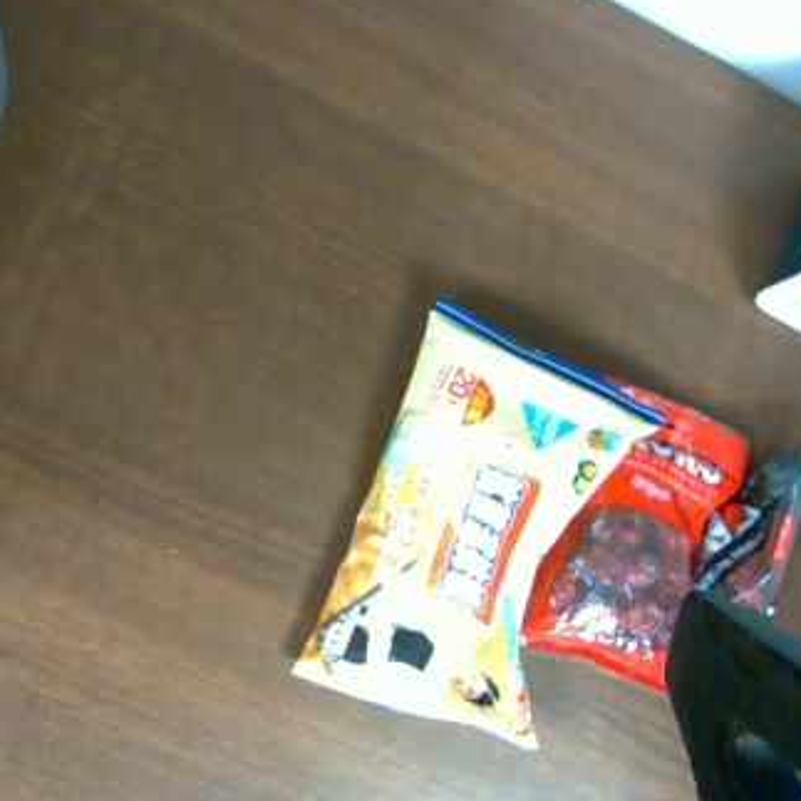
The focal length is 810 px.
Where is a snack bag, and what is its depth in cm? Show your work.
Pixel: (517, 427)
Opposite edges: (412, 712), (550, 359)
Size in the image = √((550 - 412)² + (712 - 359)²) = 379 px
Physical size ≈ 20.4 cm
Depth = focal length · physical size / size in the image = 810 · 20.4 / 379 = 43.6 cm
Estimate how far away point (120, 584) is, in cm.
44.3
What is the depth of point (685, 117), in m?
0.515
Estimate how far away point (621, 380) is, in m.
0.492
